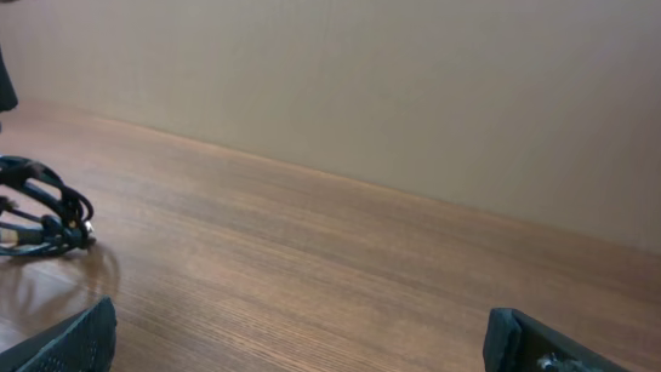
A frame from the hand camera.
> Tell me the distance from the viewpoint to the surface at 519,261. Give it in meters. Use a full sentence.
The distance from the camera to the surface at 519,261 is 0.50 meters.
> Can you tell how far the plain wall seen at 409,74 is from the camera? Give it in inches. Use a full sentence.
The plain wall seen at 409,74 appears at a camera distance of 23 inches.
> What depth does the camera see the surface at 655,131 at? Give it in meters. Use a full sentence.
In this image, the depth of the surface at 655,131 is roughly 0.52 meters.
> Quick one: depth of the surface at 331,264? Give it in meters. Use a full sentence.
The z-distance from the camera to the surface at 331,264 is 0.43 meters.
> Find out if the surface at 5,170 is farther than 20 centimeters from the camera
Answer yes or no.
yes
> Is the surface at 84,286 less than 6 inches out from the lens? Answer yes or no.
no
